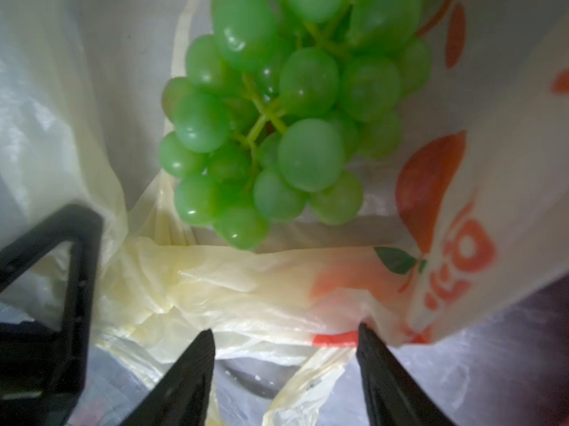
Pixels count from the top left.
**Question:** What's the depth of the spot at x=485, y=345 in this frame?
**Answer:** 114 millimetres, roughly.

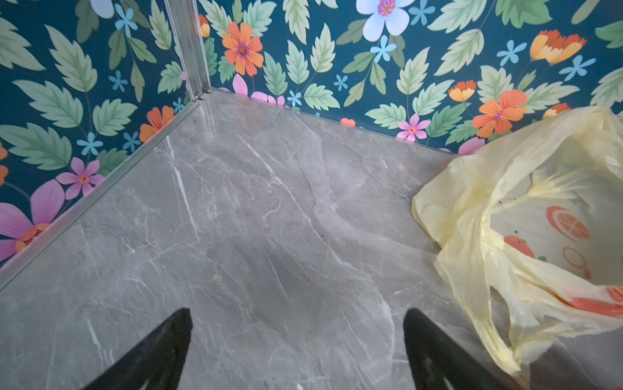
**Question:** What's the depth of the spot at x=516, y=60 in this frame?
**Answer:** 340 millimetres, roughly.

